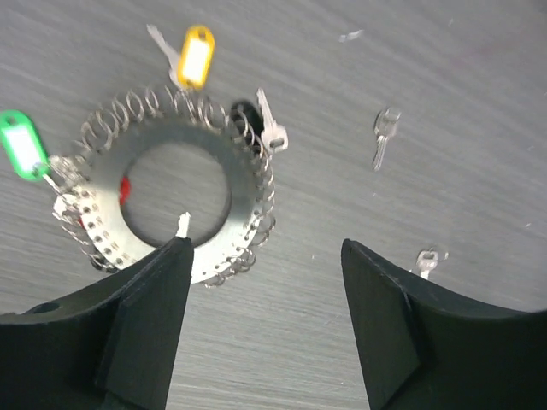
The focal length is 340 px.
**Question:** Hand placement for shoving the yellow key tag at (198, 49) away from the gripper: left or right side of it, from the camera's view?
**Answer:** Right.

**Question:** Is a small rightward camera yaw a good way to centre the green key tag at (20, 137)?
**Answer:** No.

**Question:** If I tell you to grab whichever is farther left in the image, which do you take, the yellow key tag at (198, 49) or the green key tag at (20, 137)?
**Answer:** The green key tag.

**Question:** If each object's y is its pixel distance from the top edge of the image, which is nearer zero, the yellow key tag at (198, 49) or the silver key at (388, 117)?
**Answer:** The yellow key tag.

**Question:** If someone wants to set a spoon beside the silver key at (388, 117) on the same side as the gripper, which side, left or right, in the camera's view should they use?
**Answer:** Left.

